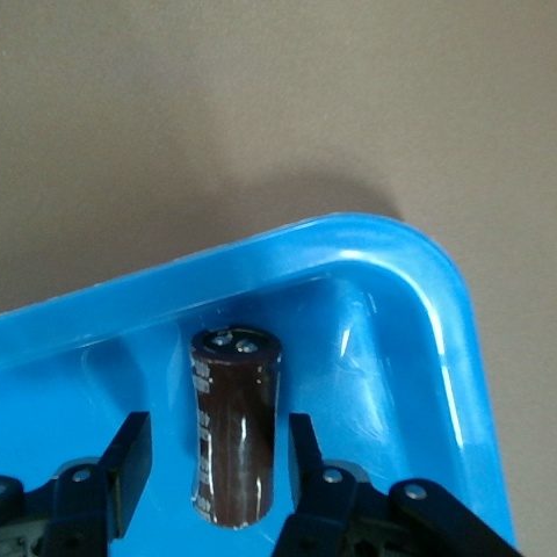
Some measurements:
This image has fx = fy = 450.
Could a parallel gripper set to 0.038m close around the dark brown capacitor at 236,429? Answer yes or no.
Yes
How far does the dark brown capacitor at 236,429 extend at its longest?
0.066m
